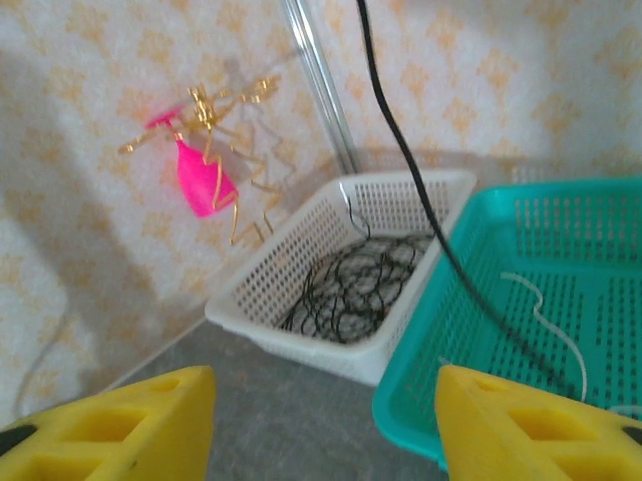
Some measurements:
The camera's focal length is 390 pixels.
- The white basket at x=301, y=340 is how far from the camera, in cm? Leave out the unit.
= 38.7
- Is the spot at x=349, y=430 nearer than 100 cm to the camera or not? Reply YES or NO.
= YES.
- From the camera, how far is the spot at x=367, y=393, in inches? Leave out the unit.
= 17.1
